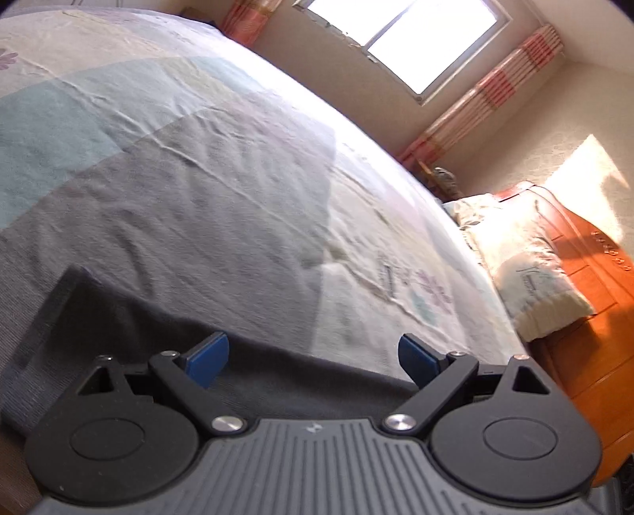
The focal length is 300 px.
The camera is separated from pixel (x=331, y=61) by 197.6 centimeters.
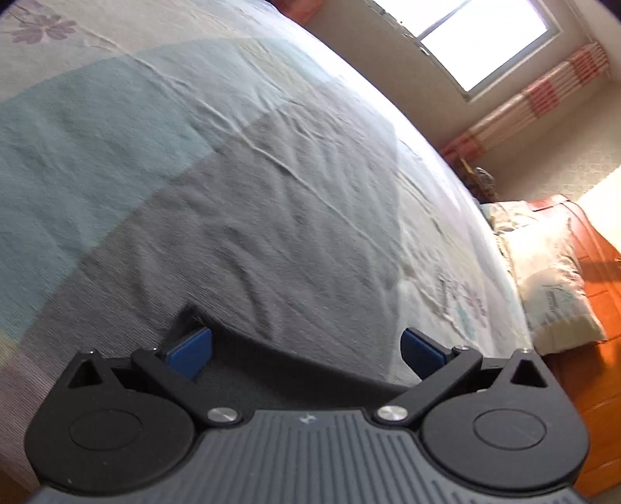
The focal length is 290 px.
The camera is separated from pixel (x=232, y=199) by 21.5 centimeters.
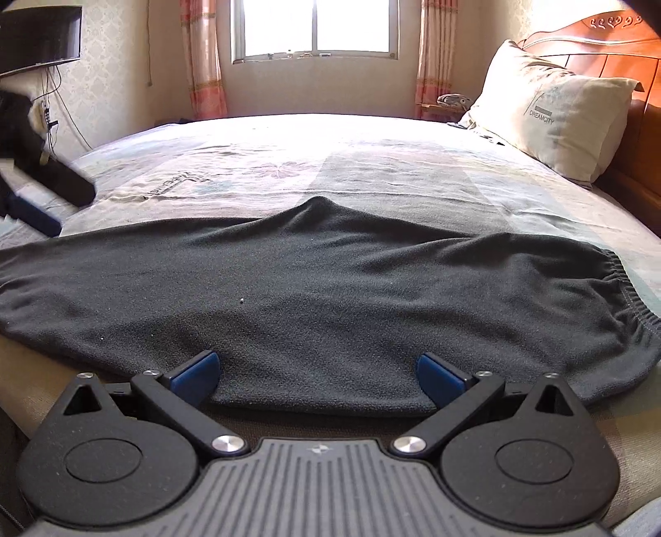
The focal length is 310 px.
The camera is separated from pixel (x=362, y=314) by 17.8 centimeters.
